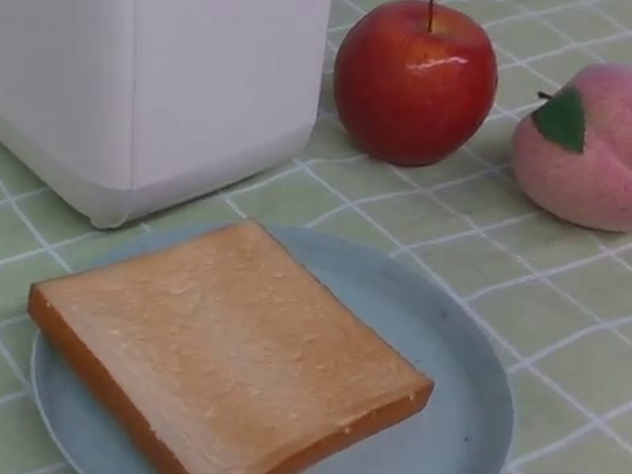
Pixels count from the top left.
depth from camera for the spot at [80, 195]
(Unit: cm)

51.0

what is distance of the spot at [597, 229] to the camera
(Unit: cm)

60.7

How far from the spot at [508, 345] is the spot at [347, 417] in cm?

11.0

